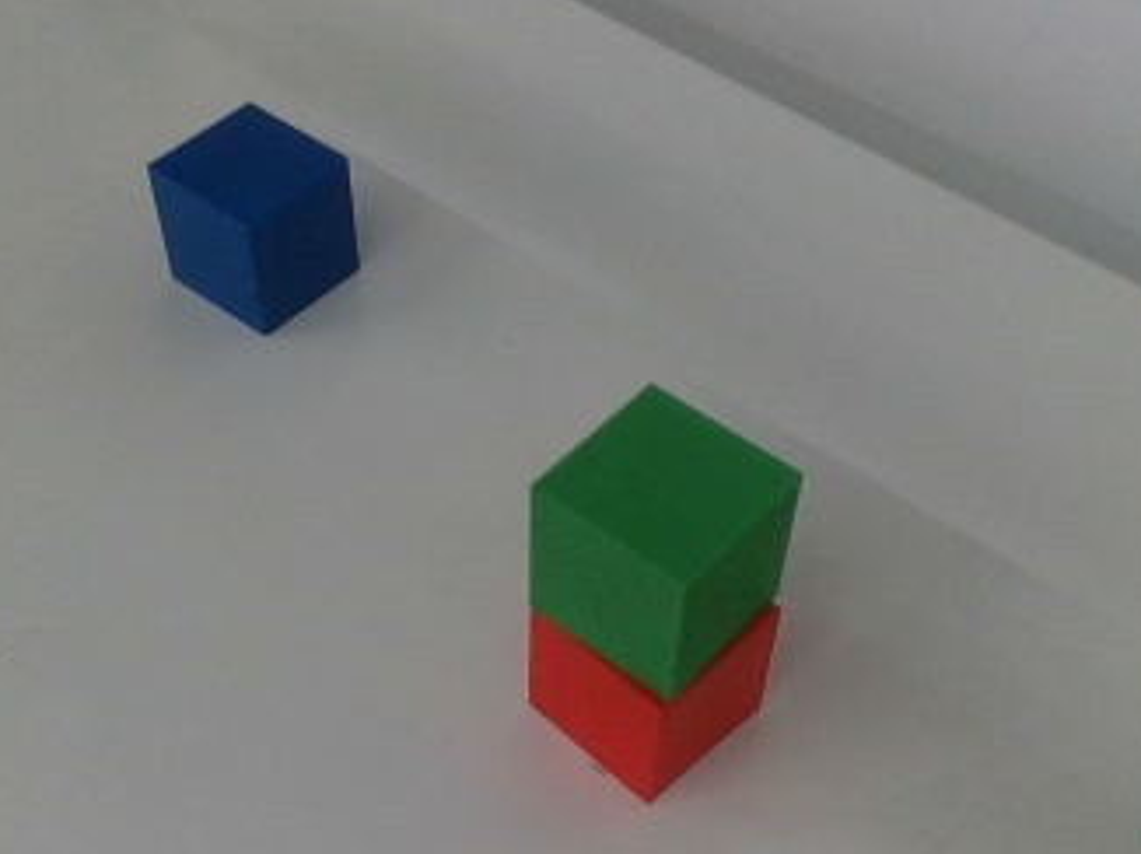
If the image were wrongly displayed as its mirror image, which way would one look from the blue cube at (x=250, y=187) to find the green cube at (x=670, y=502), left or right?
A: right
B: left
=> B
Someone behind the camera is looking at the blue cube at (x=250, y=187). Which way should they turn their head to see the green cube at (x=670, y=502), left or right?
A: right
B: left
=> A
